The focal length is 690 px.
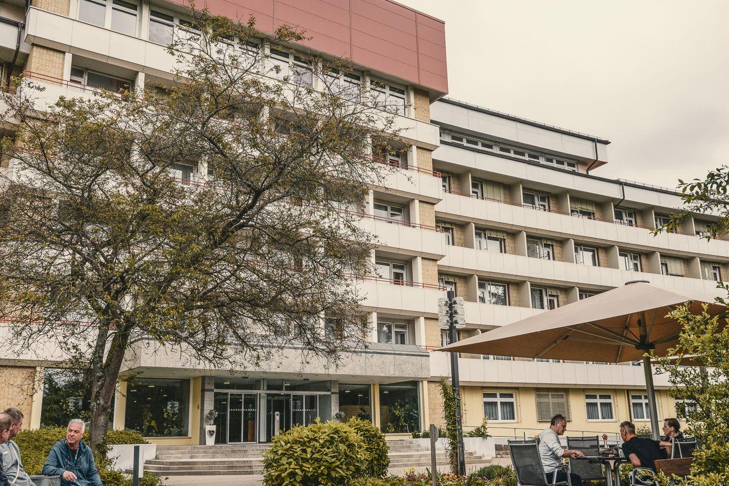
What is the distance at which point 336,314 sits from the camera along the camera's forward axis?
14.5 metres

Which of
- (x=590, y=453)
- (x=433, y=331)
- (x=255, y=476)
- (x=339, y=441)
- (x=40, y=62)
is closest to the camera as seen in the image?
(x=339, y=441)

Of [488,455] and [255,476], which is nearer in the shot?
[255,476]

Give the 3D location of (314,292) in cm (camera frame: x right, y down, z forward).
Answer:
(-104, 102, 1418)

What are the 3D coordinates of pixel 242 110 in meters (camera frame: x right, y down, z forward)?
(-2.42, -2.64, 13.71)

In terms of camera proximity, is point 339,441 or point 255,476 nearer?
point 339,441

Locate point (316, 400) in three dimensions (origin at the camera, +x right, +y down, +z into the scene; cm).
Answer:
(-201, 659, 2871)

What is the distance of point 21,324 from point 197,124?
5677 mm

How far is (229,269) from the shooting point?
1317 centimetres

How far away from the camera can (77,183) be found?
1242 cm

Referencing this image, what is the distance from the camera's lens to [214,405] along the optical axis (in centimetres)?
2639

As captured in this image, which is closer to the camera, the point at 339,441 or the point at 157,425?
the point at 339,441

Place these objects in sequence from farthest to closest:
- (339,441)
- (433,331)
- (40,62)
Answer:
(433,331) → (40,62) → (339,441)

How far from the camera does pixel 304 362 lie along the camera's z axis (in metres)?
20.0

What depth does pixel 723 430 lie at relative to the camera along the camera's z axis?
3.88 metres

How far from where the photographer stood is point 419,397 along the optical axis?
30056 millimetres

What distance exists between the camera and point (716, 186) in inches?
340

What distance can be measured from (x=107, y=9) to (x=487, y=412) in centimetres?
2368

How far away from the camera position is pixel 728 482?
147 inches

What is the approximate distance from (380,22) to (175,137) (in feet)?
70.7

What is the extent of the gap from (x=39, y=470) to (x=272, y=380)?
50.4ft

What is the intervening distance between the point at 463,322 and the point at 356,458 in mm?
7711

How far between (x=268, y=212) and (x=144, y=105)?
3277 mm
